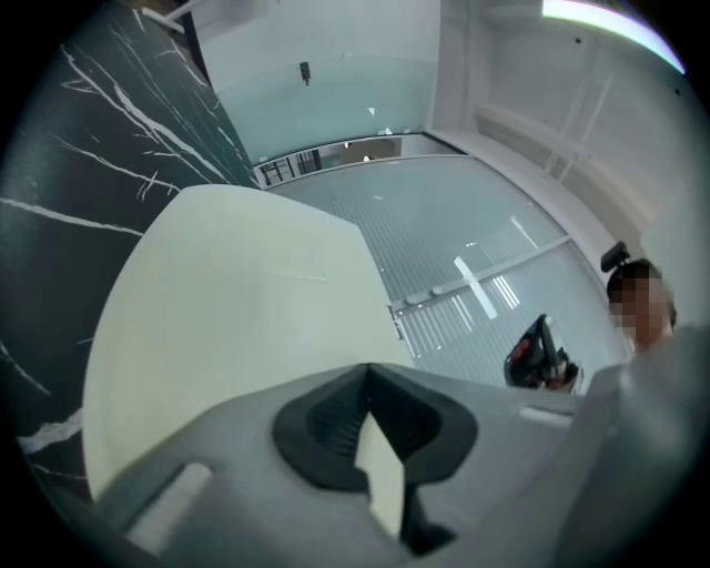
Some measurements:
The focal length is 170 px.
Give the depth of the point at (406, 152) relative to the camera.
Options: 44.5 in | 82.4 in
82.4 in
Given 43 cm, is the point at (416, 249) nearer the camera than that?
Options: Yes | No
No
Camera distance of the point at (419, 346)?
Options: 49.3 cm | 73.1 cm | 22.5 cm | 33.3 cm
49.3 cm
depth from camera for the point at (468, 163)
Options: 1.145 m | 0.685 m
1.145 m
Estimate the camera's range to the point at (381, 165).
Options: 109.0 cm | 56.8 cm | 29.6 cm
109.0 cm
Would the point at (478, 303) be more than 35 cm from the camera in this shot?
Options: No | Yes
Yes
